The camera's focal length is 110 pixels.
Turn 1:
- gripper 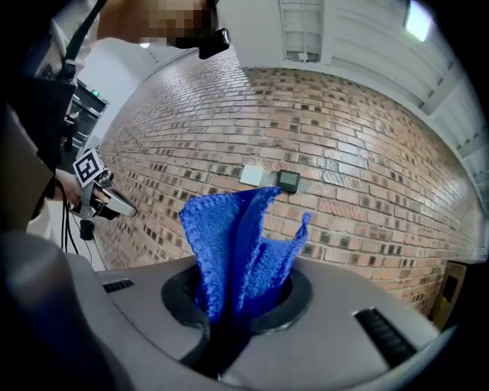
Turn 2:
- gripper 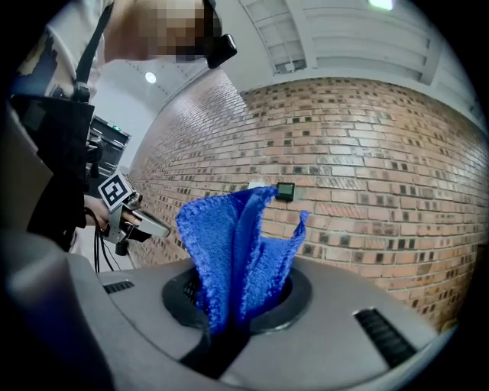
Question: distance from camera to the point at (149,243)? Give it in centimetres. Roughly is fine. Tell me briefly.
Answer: Looks like 105 centimeters.

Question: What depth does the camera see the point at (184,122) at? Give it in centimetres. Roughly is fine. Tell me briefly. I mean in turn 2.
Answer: Somewhere near 147 centimeters.

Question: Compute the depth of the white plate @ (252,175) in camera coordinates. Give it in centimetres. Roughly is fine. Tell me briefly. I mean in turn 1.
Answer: Approximately 51 centimeters.

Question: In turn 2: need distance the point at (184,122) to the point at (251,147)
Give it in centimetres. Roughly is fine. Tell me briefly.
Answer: About 143 centimeters apart.

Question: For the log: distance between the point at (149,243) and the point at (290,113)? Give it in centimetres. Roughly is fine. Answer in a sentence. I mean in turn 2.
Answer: That's roughly 186 centimeters.

